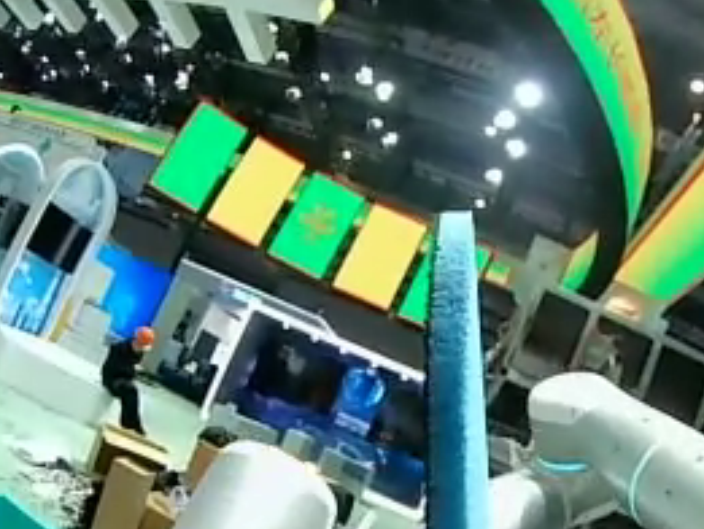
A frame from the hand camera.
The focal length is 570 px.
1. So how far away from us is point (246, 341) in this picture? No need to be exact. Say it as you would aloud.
seven hundred five centimetres
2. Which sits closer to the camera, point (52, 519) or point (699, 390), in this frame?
point (699, 390)
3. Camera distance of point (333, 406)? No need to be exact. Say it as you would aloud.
six hundred sixty-three centimetres
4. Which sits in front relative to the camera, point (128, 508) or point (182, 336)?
point (128, 508)
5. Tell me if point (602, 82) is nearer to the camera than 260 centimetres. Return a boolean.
false
